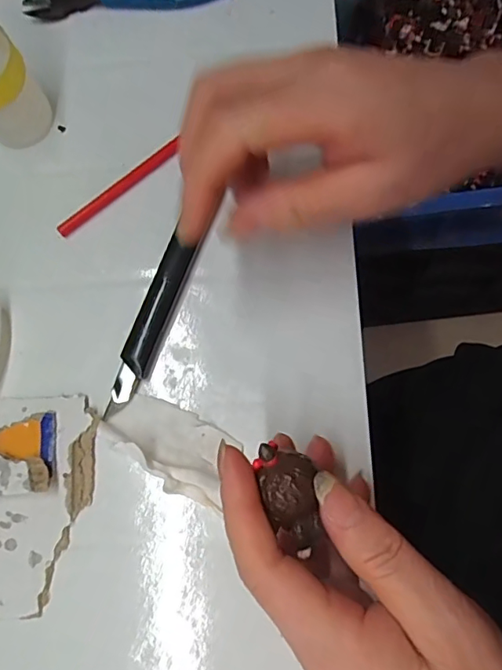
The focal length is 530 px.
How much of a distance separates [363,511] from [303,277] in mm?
127

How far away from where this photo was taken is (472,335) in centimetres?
102.2

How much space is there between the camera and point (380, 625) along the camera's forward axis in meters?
0.176

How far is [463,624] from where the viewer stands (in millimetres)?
175

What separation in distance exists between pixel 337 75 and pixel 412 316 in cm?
85.0

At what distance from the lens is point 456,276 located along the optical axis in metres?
0.815

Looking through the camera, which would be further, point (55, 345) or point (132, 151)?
point (132, 151)

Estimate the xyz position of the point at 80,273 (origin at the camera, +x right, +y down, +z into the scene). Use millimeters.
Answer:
(-91, -32, 282)

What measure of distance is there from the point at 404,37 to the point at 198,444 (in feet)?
1.967

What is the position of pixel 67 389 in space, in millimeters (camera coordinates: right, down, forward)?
(-94, 29, 269)

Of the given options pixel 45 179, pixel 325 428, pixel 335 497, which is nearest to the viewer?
pixel 335 497

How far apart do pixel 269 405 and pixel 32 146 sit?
7.80 inches

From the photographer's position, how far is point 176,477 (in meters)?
0.246

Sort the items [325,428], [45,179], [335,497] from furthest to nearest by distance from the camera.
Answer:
1. [45,179]
2. [325,428]
3. [335,497]

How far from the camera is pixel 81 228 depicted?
0.286 m

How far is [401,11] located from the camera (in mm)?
680

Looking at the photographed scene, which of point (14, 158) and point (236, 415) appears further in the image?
point (14, 158)

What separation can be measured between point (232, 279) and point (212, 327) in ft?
0.088

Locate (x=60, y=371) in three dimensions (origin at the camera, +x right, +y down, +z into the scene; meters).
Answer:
(-0.099, 0.019, 0.272)

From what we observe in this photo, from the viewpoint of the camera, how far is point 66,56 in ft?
1.026

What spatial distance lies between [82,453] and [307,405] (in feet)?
0.375

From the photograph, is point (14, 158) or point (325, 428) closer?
point (325, 428)

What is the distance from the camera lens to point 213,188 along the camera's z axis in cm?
20.0
